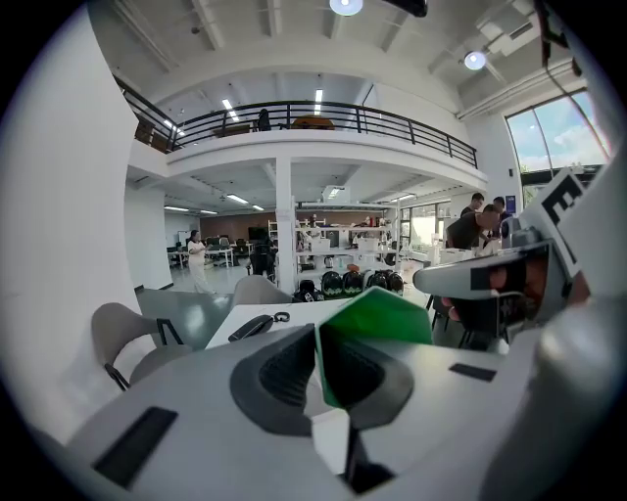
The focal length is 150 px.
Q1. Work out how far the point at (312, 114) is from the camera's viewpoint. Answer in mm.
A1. Looks like 2344 mm.

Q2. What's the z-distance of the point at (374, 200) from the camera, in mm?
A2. The depth is 5484 mm.

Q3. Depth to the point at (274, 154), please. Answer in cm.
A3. Approximately 215.1 cm.

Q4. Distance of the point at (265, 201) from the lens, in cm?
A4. The depth is 548.8 cm.

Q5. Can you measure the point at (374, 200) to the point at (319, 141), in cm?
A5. Around 410.4 cm.

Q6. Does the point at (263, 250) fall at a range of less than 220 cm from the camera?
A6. No

